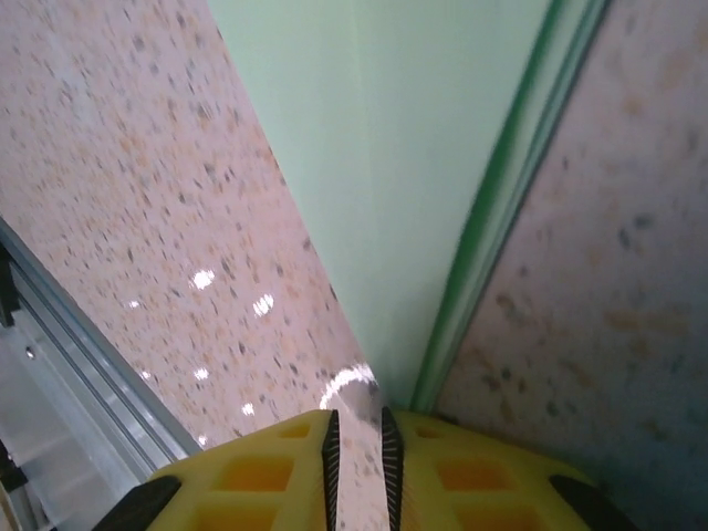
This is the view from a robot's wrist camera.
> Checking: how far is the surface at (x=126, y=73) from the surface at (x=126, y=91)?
Around 0.5 cm.
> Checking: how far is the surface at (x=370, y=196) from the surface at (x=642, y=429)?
Around 5.6 cm.
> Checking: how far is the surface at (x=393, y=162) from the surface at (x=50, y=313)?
Around 26.1 cm.
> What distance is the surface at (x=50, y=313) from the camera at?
Its depth is about 25.2 cm.
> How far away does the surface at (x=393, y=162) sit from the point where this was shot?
That's 7.4 cm.
